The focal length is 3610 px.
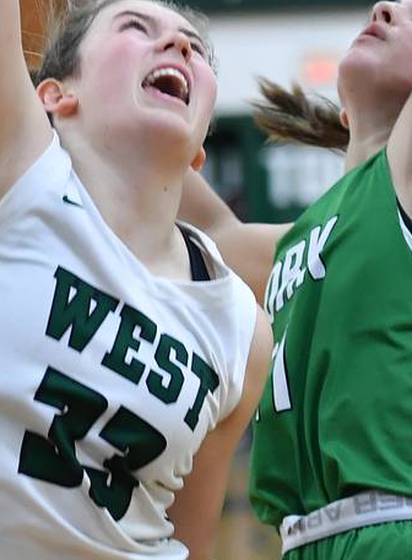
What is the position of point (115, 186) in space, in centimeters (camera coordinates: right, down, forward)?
(-10, -11, 411)

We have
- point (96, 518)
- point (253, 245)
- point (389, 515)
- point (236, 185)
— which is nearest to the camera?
point (96, 518)

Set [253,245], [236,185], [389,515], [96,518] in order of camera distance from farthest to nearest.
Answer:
[236,185]
[253,245]
[389,515]
[96,518]

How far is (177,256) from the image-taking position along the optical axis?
4.21 metres

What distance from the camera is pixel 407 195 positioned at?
477 cm

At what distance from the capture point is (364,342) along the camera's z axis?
4.68 m

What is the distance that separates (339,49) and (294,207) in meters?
1.15

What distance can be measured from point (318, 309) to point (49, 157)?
1015 mm

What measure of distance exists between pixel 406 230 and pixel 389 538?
1.38 ft

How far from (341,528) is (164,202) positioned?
26.5 inches

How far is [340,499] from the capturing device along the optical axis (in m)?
4.68

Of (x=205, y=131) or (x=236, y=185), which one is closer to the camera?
(x=205, y=131)

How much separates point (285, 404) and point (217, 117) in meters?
18.8

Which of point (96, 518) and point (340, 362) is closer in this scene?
point (96, 518)

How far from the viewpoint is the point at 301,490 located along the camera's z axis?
4843mm

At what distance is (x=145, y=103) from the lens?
413 centimetres

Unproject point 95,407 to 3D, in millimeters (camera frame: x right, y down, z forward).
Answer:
(-118, 135, 3837)

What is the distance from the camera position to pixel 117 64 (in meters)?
4.19

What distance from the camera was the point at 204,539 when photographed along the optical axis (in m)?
4.33

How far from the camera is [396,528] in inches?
179

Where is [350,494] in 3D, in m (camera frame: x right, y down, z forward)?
(0.19, 0.28, 4.66)

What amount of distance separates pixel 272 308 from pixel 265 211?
18.7m
